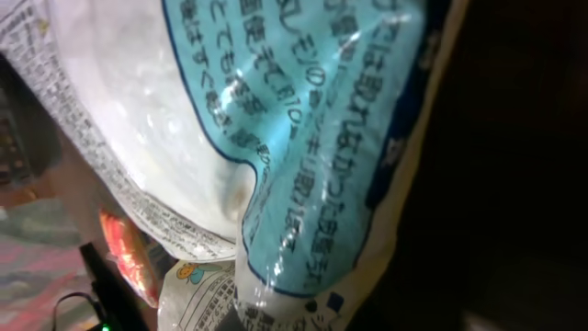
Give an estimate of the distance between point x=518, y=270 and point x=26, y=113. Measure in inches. 22.7 in.
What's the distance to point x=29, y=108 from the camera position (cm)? 43.2 cm.
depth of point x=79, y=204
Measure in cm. 51.9 cm.
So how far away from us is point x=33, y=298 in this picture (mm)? 850 mm.
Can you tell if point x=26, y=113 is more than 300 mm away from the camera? Yes.
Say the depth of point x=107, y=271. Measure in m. 0.494 m.
